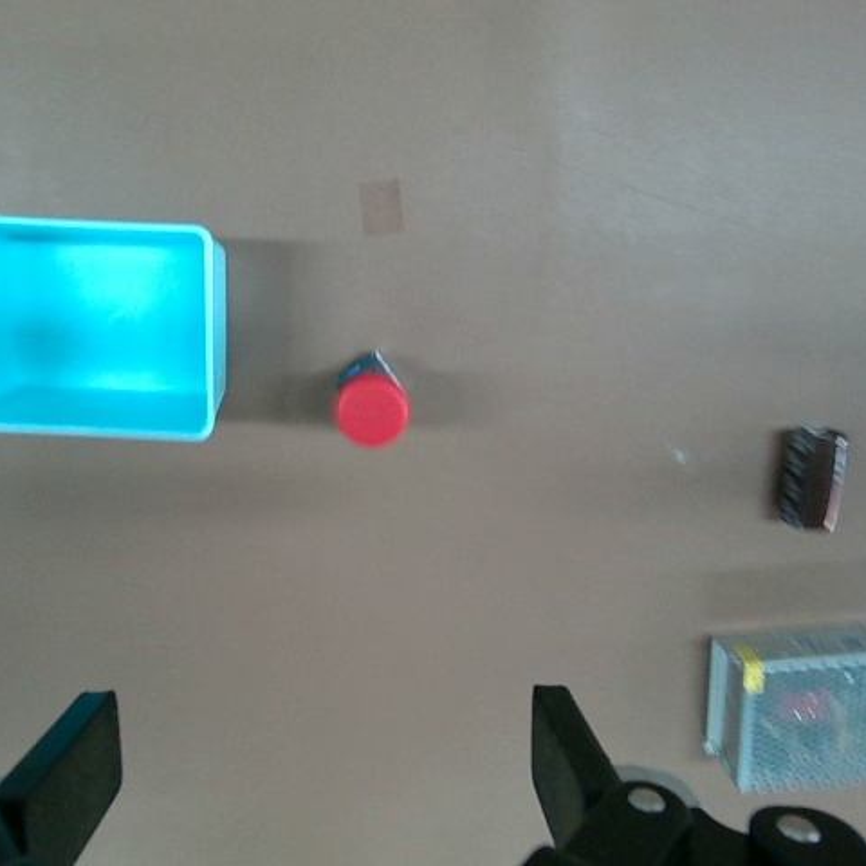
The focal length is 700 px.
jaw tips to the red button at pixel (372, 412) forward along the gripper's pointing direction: 20.2 centimetres
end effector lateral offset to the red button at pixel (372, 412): Right: 0.9 centimetres
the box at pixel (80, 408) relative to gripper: Left: 15.7 centimetres, up: 6.0 centimetres and forward: 23.8 centimetres
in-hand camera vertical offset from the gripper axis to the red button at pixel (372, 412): Up: 5.9 centimetres
